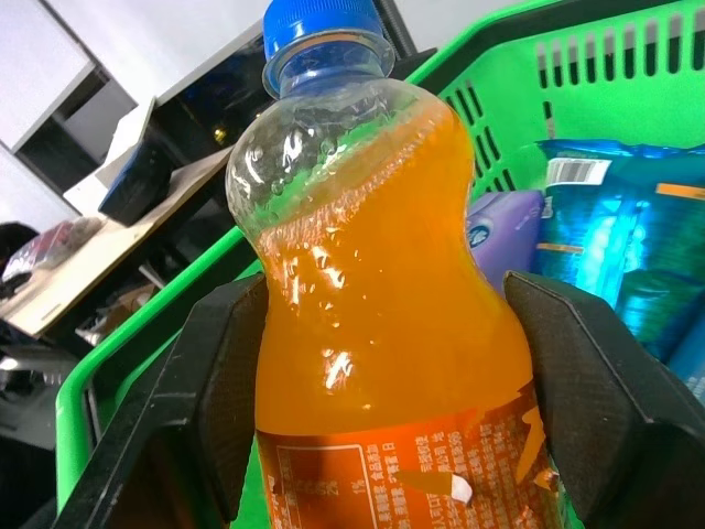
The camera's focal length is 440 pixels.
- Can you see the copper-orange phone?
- No
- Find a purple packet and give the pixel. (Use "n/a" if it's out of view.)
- [496, 225]
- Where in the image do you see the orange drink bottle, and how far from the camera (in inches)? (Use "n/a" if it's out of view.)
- [384, 332], 3.2 inches
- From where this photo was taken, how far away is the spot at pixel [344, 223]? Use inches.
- 3.4 inches
